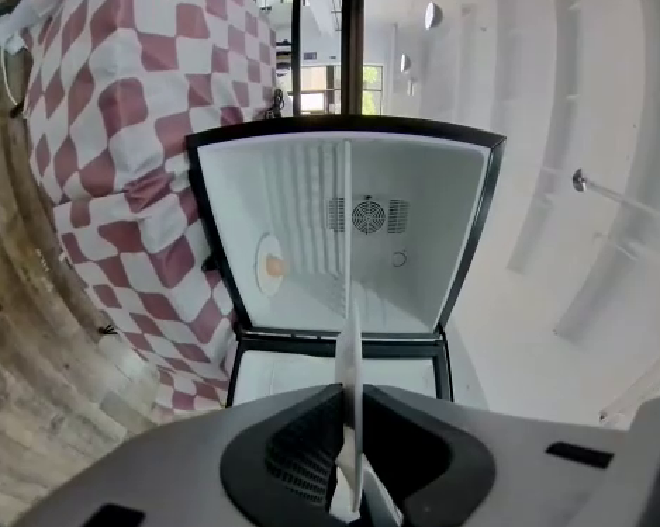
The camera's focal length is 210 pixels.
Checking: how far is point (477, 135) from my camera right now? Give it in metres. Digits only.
0.222
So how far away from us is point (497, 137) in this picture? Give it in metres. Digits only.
0.216
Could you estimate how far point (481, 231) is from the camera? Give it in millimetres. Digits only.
288
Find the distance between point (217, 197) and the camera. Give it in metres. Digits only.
0.329
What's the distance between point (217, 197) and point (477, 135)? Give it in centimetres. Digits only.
39.6
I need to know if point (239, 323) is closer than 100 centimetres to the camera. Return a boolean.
true
